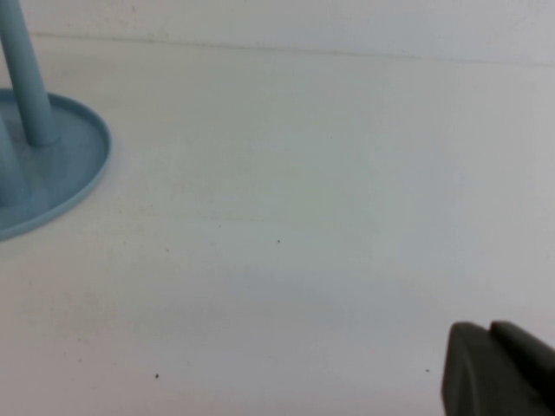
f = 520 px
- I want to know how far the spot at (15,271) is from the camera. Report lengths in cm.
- 31.8 centimeters, roughly.
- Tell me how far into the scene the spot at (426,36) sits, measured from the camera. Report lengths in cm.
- The camera is 57.1 centimeters from the spot at (426,36).
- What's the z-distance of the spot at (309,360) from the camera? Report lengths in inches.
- 11.2 inches.
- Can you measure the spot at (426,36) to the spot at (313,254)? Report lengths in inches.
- Somewhere around 13.6 inches.
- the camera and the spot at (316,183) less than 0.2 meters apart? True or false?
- False
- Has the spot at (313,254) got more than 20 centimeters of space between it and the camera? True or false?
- True
